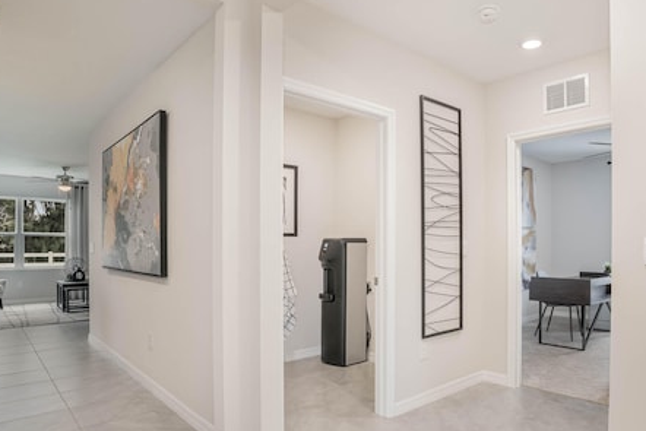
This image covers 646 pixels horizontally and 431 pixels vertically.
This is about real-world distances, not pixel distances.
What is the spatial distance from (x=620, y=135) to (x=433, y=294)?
1.74 m

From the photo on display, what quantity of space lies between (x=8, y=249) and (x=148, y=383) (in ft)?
25.0

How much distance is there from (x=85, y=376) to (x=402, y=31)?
3836 millimetres

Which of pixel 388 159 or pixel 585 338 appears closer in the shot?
pixel 388 159

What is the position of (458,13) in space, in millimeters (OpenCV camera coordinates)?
(819, -1203, 2731)

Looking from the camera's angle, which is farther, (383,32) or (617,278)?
(383,32)

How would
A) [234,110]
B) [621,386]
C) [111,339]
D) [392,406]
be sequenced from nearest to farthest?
[621,386], [234,110], [392,406], [111,339]

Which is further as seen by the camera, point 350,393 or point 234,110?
point 350,393

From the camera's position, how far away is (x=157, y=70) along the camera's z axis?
3.68 meters

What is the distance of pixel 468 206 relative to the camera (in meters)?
3.61

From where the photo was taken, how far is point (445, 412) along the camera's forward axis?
9.84ft

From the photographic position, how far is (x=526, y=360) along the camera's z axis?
4.32m

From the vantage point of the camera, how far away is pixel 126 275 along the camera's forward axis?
13.9ft

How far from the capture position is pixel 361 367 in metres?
4.19

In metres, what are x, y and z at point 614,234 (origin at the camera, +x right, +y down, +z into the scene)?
(1.34, 0.09, 1.95)

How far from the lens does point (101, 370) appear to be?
14.2 ft

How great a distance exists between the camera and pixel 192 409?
296cm

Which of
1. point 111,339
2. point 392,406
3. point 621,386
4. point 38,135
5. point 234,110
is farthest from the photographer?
point 38,135

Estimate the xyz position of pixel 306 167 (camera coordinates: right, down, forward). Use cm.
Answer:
(-15, -49, 478)

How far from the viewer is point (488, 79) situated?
3.70 meters

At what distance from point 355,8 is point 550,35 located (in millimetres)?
1292

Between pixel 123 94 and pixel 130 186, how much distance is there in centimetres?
93

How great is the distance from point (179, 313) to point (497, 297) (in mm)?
2469
